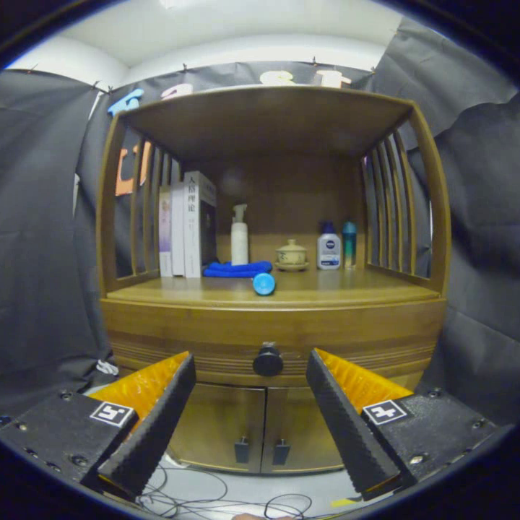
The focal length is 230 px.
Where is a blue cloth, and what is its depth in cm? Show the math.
Position in the image: (219, 269)
Endpoints: (205, 270), (271, 269)
Apparent span = √((271 - 205)² + (270 - 269)²) = 66 px
Real span ≈ 14.7 cm
Distance from the camera = focal length × real span / apparent span = 230 × 14.7 / 66 = 51.2 cm
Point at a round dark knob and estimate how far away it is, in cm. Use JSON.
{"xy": [266, 363], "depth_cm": 26.5}
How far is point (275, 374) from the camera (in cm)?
26.8
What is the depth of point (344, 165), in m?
0.58
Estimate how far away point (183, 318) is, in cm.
30.1
